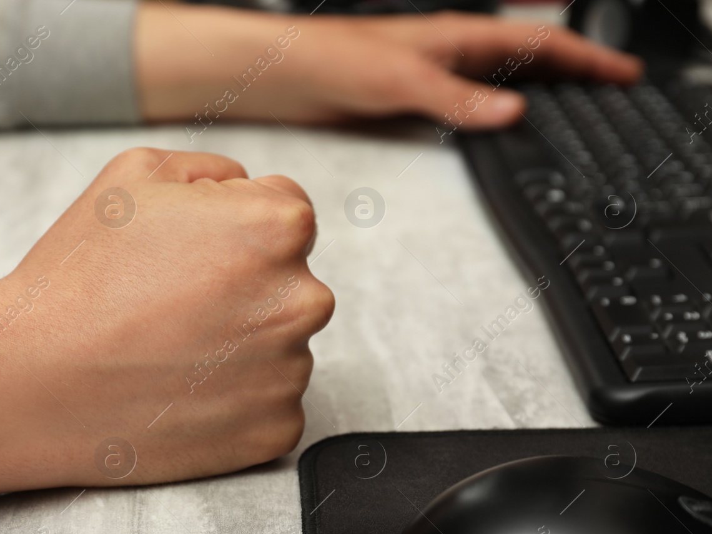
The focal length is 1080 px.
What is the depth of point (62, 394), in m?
0.252
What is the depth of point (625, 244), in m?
0.305
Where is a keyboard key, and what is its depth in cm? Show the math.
Location: (657, 368)
Endpoints: (623, 366), (695, 369)
Span in pixels = √((695 - 623)² + (369 - 366)²) = 72 px
Physical span ≈ 1.8 cm
Distance from the camera = focal length · physical span / span in pixels = 1080 · 1.8 / 72 = 27.0 cm
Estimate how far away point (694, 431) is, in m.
0.264
